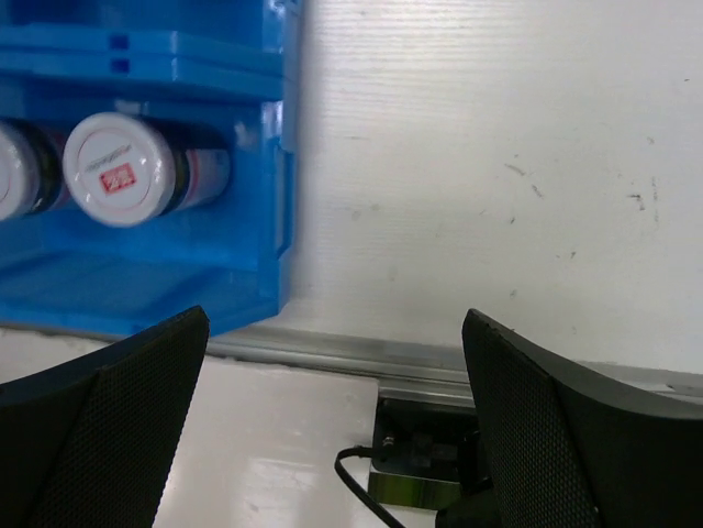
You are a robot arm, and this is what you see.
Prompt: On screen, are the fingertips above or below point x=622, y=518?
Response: Above

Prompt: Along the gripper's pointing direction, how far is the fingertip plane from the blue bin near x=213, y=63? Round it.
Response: 14 centimeters

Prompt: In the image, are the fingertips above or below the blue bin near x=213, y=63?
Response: Below

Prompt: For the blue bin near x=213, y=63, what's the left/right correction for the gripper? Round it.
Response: Left: 6 centimeters

